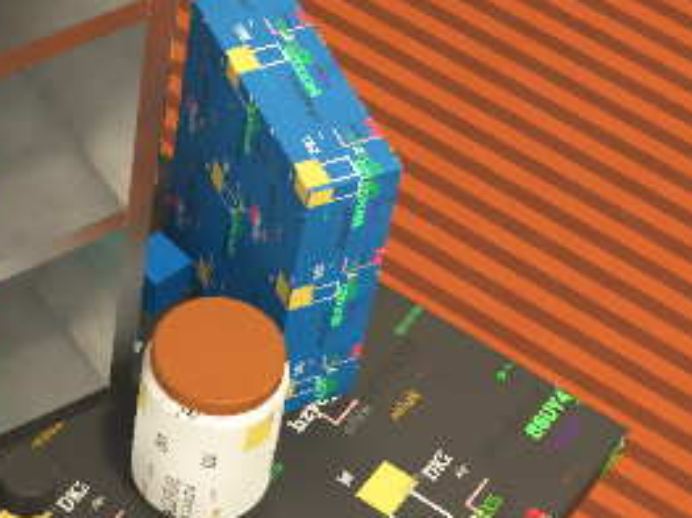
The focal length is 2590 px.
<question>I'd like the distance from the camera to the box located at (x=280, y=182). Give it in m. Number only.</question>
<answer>1.48</answer>
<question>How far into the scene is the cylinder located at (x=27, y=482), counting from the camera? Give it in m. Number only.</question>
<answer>1.53</answer>
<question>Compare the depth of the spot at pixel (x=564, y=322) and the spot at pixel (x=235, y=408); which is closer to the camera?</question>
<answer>spot at pixel (x=235, y=408)</answer>
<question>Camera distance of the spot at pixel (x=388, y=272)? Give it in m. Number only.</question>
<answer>2.76</answer>
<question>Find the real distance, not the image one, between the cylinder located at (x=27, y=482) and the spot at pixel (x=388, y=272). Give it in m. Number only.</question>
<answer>1.26</answer>
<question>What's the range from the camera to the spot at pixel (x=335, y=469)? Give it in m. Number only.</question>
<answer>1.60</answer>
